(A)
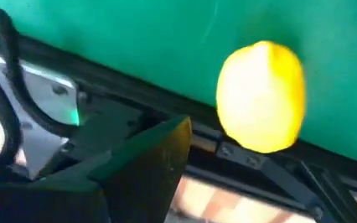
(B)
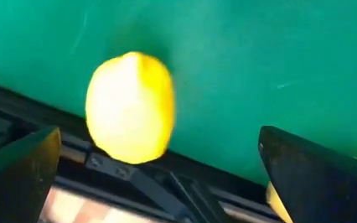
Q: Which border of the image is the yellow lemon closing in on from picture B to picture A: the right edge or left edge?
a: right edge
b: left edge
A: a
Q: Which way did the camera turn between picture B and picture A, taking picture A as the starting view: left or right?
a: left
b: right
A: b
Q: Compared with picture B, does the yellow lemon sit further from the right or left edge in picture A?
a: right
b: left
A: b
